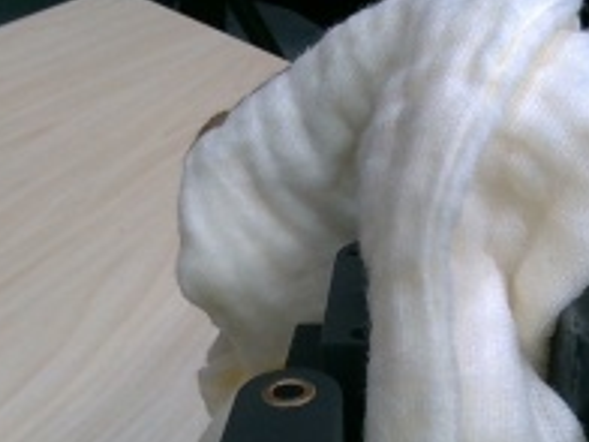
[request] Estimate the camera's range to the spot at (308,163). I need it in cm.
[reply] 11.0
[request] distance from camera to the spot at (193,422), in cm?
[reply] 28.5
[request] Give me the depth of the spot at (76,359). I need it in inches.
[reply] 12.1
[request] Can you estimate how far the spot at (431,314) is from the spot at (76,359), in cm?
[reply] 26.3
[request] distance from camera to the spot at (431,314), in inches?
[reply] 2.9
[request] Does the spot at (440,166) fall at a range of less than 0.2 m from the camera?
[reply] yes
